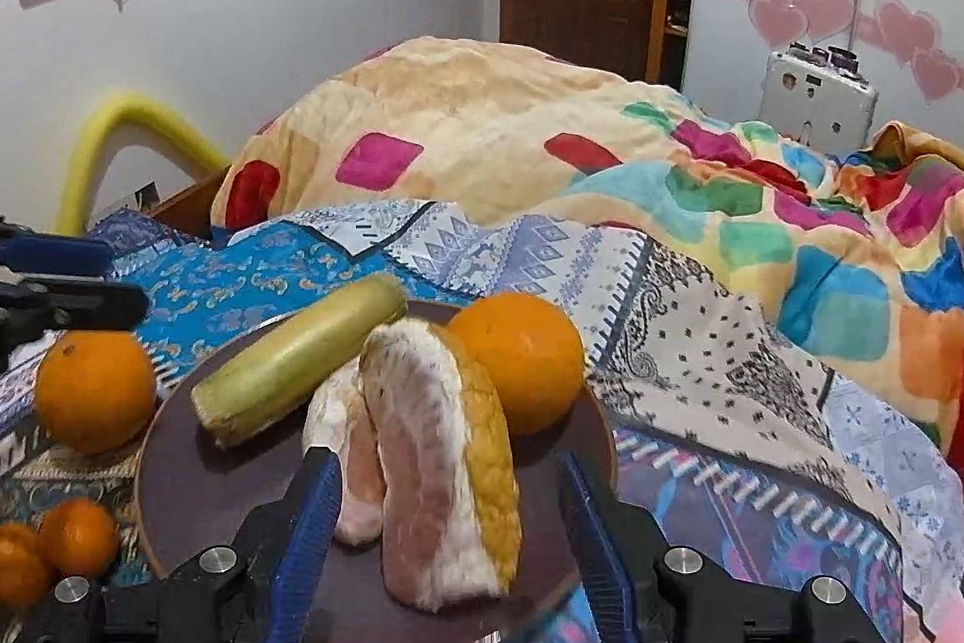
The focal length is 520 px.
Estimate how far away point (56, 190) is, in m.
0.928
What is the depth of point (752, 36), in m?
1.359
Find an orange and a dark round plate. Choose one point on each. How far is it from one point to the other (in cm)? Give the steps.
Orange: pixel (527, 343), depth ≈ 19.6 cm
Dark round plate: pixel (195, 490), depth ≈ 18.7 cm
Difference across the image ≈ 14.7 cm
Depth difference = 19.6 − 18.7 = 0.9 cm
Total distance = √(difference across the image² + depth difference²) = √(14.7² + 0.9²) = 14.7 cm
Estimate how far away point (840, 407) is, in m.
0.319
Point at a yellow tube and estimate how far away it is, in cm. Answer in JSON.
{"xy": [126, 106], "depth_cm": 99.1}
